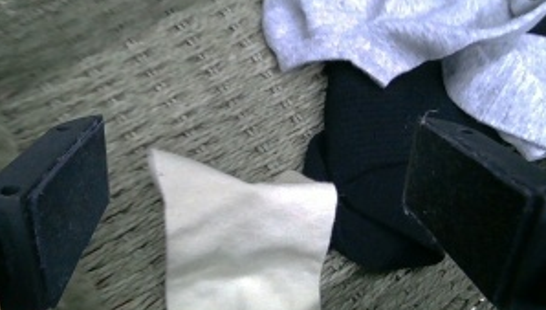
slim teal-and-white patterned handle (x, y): no slim teal-and-white patterned handle visible
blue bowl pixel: not in view
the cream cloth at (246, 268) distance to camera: 0.193m
